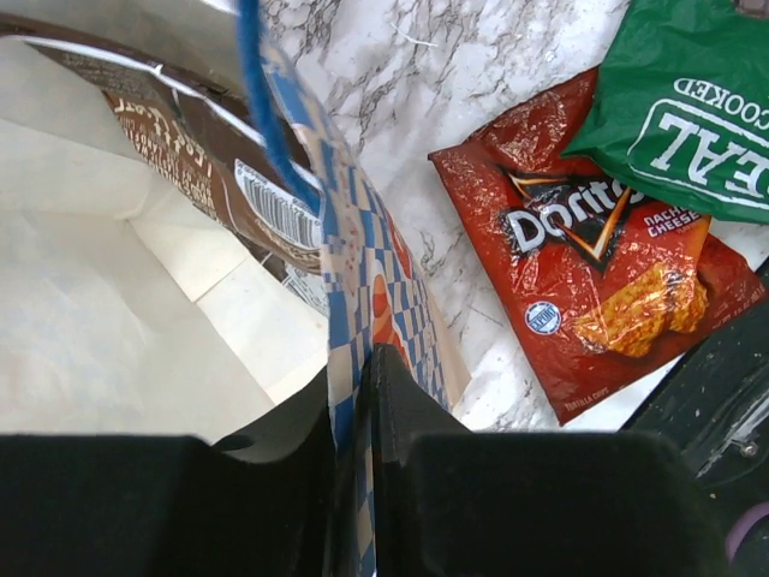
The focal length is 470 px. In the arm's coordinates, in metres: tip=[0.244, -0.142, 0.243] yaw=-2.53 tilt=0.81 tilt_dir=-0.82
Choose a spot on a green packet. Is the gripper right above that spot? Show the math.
Green packet: at (677, 125)
Spot straight below the gripper: (420, 296)
Error right in the picture ≈ 0.171 m
Error up in the picture ≈ 0.115 m
Picture right, in the arm's axes = (cos(yaw), sin(yaw)) = (cos(-2.53), sin(-2.53)) = (-0.819, -0.574)
Picture up, in the arm's axes = (-sin(yaw), cos(yaw)) = (0.574, -0.819)
Move = error right * picture right + error up * picture up = 0.171 * (-0.819, -0.574) + 0.115 * (0.574, -0.819) = (-0.074, -0.192) m
New position = tip + move = (0.244, -0.142) + (-0.074, -0.192) = (0.170, -0.334) m
Distance to move = sqrt((-0.074)^2 + (-0.192)^2) = 0.206 m
Lined up (within 0.02 m)? 0.206 >= 0.02, so no
